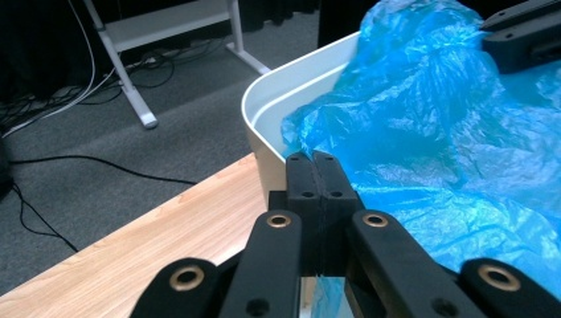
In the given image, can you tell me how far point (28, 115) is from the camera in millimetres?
1556

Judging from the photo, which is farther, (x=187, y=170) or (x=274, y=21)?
(x=274, y=21)

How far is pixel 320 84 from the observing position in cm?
21.0

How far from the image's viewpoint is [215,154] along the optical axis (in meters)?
1.37

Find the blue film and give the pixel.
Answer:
(429,133)

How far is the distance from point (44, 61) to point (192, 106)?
82.4cm

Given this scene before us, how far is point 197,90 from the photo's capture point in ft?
5.57

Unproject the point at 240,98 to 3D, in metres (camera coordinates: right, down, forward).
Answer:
(-0.236, -0.350, 1.644)

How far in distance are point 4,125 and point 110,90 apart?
0.53 meters

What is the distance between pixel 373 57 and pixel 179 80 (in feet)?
5.79

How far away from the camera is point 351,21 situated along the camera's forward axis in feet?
4.51

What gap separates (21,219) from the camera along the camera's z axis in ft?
3.75

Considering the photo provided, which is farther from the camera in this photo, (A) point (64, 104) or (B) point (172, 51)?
(B) point (172, 51)

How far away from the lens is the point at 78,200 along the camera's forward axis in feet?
3.94

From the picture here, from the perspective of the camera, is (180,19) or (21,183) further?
(180,19)

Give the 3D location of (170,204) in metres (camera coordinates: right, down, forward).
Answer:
(-0.180, 0.072, 0.462)

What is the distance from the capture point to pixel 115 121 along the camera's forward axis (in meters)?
1.53

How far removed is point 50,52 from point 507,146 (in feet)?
6.66
